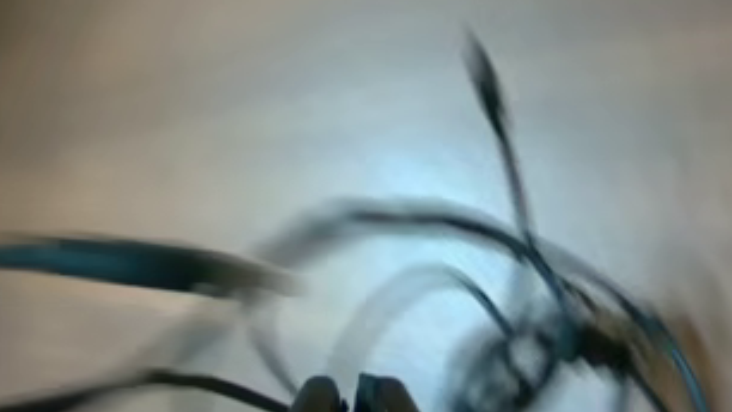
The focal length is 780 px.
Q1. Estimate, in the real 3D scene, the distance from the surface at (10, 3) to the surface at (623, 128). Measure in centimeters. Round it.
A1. 68

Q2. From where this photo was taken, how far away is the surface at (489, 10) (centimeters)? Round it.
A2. 38

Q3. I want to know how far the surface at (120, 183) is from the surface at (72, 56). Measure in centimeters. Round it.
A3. 17

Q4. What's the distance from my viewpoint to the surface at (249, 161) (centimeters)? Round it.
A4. 47

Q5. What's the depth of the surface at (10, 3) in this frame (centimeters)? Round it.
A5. 77

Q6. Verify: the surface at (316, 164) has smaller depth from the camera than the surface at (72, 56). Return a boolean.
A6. True

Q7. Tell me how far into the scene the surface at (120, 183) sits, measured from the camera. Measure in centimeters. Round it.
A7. 55

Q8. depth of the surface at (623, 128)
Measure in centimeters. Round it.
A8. 32

